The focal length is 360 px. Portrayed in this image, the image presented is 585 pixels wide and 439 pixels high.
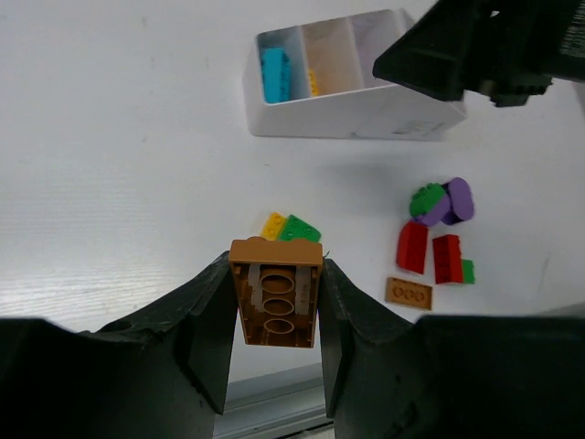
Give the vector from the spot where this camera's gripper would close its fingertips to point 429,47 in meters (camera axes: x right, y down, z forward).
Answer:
(0.095, -0.131, 0.082)

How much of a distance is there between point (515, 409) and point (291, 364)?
0.39 metres

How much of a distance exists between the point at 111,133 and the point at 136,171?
0.05 m

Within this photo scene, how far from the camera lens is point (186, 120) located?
0.42 m

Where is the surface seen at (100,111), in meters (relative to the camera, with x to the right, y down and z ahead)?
(-0.211, -0.122, 0.390)

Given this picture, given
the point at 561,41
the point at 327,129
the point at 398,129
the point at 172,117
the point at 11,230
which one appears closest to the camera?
the point at 561,41

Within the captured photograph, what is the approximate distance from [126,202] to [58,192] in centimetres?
6.4

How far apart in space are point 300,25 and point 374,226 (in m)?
0.26

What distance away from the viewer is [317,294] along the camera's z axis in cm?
13.3

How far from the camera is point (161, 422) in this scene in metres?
0.07

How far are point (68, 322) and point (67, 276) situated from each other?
0.04m

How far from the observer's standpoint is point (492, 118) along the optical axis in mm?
606

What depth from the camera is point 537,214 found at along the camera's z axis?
1.922 ft

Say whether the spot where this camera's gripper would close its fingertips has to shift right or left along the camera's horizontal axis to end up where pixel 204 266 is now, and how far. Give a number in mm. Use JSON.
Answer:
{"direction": "left", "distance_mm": 89}

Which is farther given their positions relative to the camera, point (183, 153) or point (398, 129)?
point (398, 129)

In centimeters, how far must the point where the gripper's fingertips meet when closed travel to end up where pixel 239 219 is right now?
27.0

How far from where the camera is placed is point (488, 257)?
526 millimetres

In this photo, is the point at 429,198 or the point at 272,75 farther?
the point at 429,198

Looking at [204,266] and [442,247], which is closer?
[204,266]

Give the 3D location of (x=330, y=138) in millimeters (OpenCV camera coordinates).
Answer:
(51, -113, 483)

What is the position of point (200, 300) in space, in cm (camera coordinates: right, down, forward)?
(-2.4, 2.0, 9.3)

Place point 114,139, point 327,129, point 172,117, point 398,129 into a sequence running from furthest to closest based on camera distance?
point 398,129, point 327,129, point 172,117, point 114,139

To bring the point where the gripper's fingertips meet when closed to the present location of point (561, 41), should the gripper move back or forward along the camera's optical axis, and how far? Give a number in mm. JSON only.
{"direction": "forward", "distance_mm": 46}

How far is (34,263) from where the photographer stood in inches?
13.21

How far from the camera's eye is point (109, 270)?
0.36m

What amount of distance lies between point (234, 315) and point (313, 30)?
14.85 inches

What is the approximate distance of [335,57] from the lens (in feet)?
1.38
